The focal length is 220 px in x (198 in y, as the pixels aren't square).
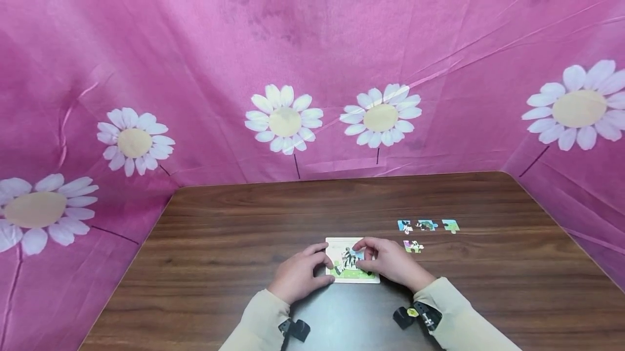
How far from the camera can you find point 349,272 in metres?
0.472

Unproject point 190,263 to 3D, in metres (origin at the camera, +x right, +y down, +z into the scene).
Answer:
(-0.272, 0.227, 0.524)

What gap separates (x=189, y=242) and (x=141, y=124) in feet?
1.113

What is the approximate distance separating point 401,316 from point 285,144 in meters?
0.459

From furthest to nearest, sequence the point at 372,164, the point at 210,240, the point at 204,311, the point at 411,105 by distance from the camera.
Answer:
the point at 372,164 > the point at 210,240 > the point at 411,105 > the point at 204,311

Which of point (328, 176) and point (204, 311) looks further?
point (328, 176)

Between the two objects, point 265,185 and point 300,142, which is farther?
point 265,185

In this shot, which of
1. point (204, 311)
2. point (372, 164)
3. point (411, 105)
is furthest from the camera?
point (372, 164)

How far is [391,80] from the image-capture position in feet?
1.528

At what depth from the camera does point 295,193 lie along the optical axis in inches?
25.59

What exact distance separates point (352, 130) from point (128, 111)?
0.522m

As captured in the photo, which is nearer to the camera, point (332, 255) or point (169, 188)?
point (332, 255)

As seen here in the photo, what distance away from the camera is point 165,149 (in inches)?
24.11

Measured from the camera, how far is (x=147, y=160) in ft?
1.926

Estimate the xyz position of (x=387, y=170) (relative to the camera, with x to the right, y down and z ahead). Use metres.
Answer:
(0.234, -0.018, 0.658)

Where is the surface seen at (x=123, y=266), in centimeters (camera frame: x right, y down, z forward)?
(-42.9, 23.6, 52.5)

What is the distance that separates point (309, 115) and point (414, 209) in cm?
37.2

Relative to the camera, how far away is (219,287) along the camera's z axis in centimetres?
47.7

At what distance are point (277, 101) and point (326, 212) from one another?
12.70 inches

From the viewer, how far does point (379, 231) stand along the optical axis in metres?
0.540

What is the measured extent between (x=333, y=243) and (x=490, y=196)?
0.429 meters

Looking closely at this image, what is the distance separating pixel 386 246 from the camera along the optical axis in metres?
0.432

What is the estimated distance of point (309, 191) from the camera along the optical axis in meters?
0.647
